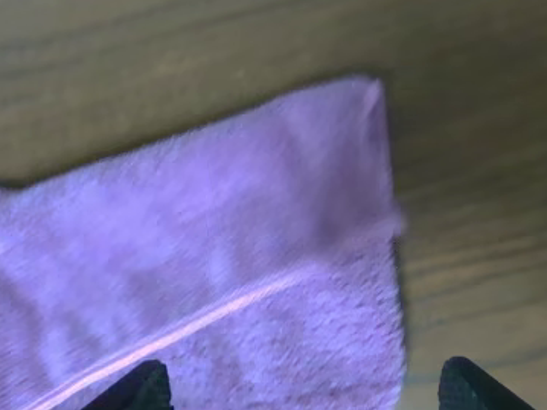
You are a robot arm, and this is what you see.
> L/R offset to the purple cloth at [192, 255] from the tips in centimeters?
Something like 4.1 centimetres left.
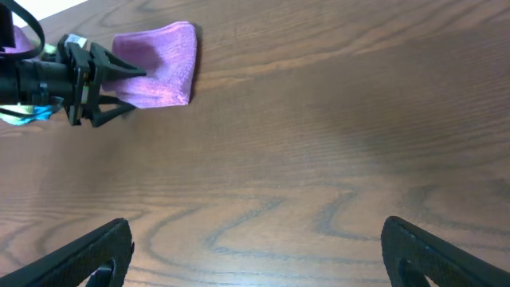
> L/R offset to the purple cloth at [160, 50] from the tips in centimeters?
Something like 16.1 centimetres left.
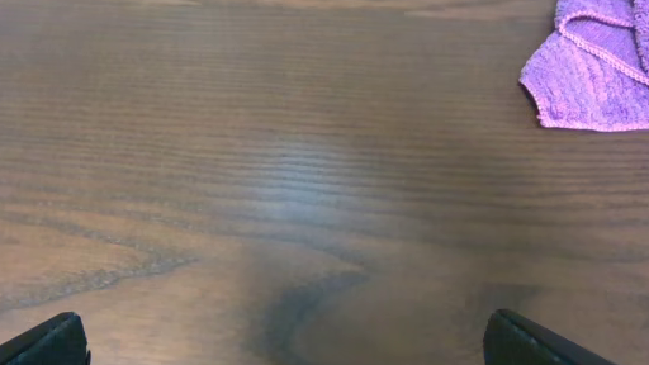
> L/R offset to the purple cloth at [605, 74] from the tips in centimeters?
Something like 18.8 centimetres right.
